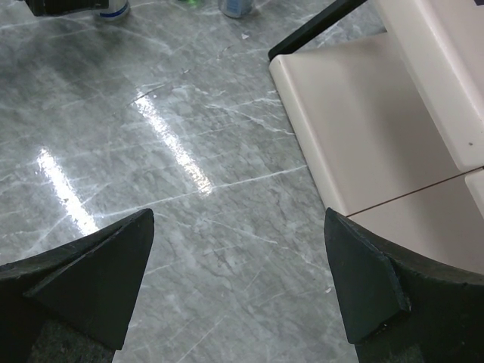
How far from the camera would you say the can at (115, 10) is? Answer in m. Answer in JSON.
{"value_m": 0.399}

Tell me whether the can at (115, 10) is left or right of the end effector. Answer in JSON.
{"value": "left"}

